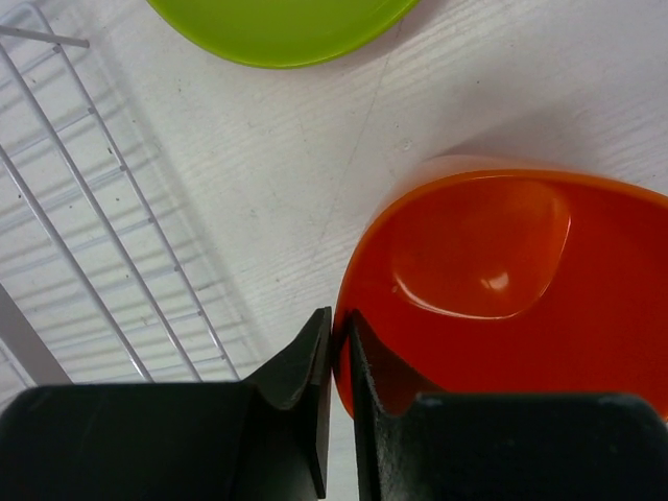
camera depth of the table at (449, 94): 17.0cm
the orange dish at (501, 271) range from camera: 18.9cm
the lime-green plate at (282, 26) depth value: 15.9cm
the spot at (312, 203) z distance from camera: 20.8cm
